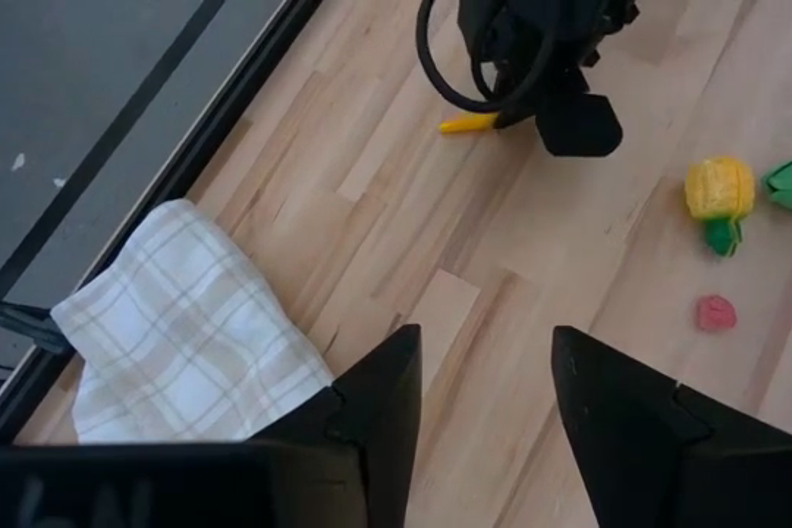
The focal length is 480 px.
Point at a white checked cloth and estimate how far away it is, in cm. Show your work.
Location: (204, 365)
Opposite edges: (75, 419), (264, 280)
Apparent size = sqrt((264 - 75)**2 + (419 - 280)**2) = 235 px
Real size ~ 18.1 cm
Depth = focal length * real size / apparent size = 480 * 18.1 / 235 = 37.0 cm
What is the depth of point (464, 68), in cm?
46.3
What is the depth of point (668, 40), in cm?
45.1
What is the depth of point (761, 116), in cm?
42.1
